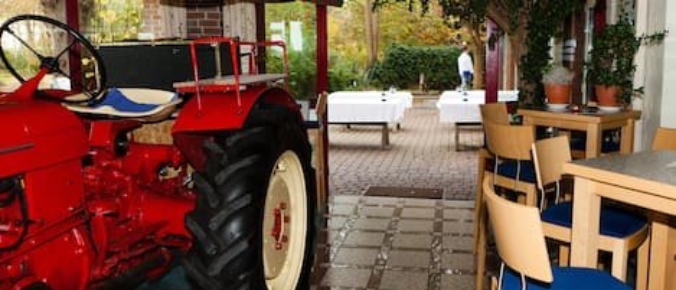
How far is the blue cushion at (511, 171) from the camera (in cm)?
333.2
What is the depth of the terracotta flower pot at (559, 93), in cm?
394.7
